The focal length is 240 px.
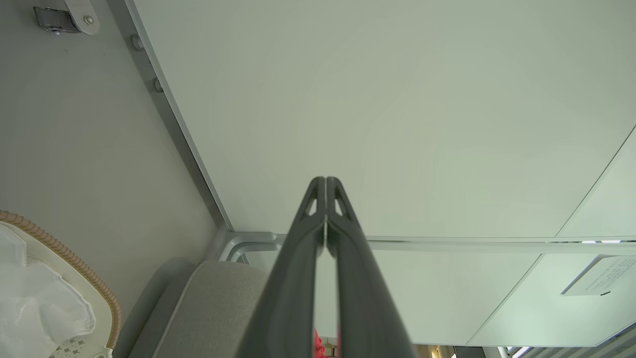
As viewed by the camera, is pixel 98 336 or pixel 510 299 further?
pixel 510 299

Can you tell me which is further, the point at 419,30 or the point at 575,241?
the point at 575,241

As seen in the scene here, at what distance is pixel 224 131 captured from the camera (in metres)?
0.643

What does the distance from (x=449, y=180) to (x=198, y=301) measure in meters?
0.722

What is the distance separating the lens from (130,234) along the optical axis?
55.8 cm

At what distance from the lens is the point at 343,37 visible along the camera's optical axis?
48.0 cm

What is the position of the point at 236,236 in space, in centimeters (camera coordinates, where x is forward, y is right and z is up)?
(91.5, -31.4, -25.3)

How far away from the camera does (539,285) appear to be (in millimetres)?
941

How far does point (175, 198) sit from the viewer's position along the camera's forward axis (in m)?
0.713

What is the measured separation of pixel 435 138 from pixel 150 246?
0.781 meters

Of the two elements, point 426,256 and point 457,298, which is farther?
point 457,298

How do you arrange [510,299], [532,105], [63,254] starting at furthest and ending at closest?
[510,299]
[532,105]
[63,254]

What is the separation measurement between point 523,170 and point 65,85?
104.3cm

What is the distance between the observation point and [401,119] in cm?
57.4

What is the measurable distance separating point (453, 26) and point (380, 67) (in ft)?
0.489

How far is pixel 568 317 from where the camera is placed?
1.111 m

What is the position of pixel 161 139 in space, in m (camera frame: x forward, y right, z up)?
(0.661, -0.437, 0.086)

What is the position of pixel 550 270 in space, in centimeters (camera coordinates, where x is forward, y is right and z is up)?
(87.8, 88.8, -38.6)

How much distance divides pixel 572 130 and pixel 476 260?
1.824 feet

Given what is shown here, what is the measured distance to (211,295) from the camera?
57.1 cm

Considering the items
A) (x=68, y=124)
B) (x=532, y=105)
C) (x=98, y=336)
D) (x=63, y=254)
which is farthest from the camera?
(x=532, y=105)

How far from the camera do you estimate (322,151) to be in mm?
656

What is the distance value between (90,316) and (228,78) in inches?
20.08
